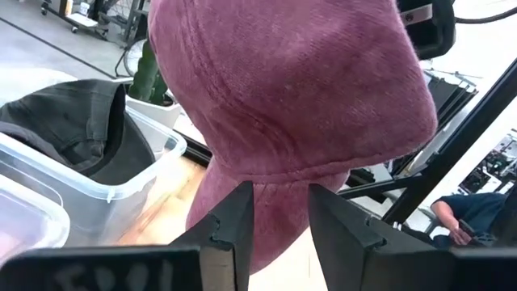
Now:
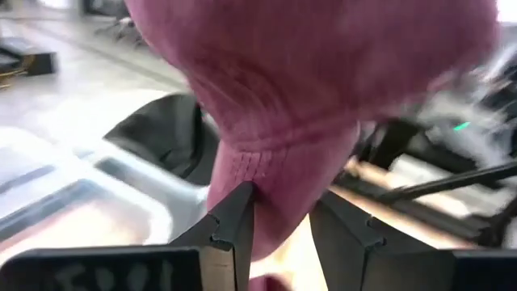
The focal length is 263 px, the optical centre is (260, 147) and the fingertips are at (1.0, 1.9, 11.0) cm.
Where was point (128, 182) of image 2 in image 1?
[9, 175]
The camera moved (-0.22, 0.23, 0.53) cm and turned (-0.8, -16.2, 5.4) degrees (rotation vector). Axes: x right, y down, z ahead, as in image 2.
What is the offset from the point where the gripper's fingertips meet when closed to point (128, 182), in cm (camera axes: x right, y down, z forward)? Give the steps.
Match in image 1: (9, 175)
Lens distortion: small
With the camera's turn undone = (9, 175) rotated by (0.8, 16.2, -5.4) degrees = (126, 183)
Parallax in x = 126 - 128 = -2 px, too small to triangulate
Estimated depth: about 31.1 cm
Right of the camera: about -15.9 cm
Down from the camera: about 4.1 cm
From the fingertips = (right, down, depth) - fingertips = (-15.9, 4.1, 31.1) - (1.0, 1.9, 11.0) = (-16.9, 2.2, 20.1) cm
Between the fingers? no
